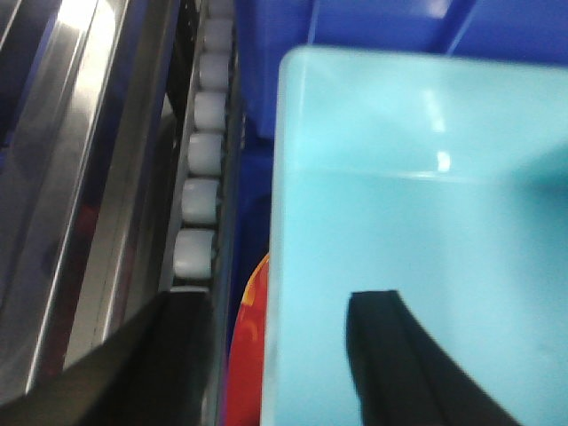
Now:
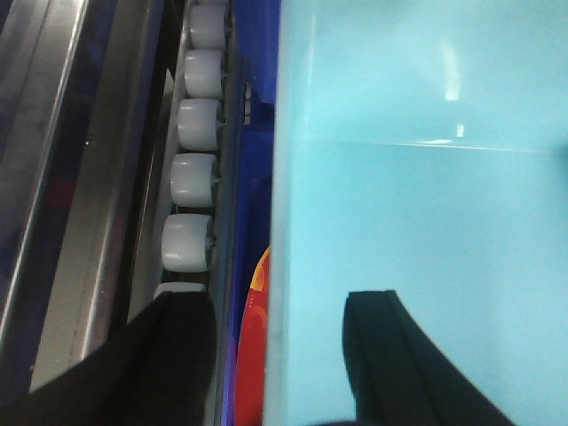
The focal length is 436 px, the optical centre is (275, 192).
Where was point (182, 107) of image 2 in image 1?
[191, 140]
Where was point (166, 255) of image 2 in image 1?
[176, 264]
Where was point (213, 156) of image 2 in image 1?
[217, 181]
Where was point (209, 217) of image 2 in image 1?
[213, 232]
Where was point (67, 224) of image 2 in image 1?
[94, 237]
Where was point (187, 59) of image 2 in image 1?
[196, 99]
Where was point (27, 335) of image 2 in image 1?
[60, 329]
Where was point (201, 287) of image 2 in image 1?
[205, 289]
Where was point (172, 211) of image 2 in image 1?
[182, 227]
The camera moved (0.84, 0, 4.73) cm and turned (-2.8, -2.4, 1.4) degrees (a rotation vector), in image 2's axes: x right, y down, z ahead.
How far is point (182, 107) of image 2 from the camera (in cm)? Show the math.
In image 1: (191, 140)
Lens distortion: small
Without the rotation = (191, 140) rotated by (2.8, 2.4, -1.4) degrees = (208, 121)
Shift in x = 208 - 182 = 26 px
Pixels from centre = 208 - 275 = -67 px
Depth = (focal length * move right - pixels from centre * move ahead) / shift = (436 * 0.84 - (-67) * 4.73) / 26 = (366.24 - (-316.91)) / 26 = 683.15 / 26 = 26.3 cm
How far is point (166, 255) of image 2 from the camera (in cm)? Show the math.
In image 1: (176, 264)
Lens distortion: small
Without the rotation = (176, 264) rotated by (2.8, 2.4, -1.4) degrees = (197, 244)
Shift in x = 197 - 166 = 31 px
Pixels from centre = 197 - 275 = -78 px
Depth = (focal length * move right - pixels from centre * move ahead) / shift = (436 * 0.84 - (-78) * 4.73) / 31 = (366.24 - (-368.94)) / 31 = 735.18 / 31 = 23.7 cm
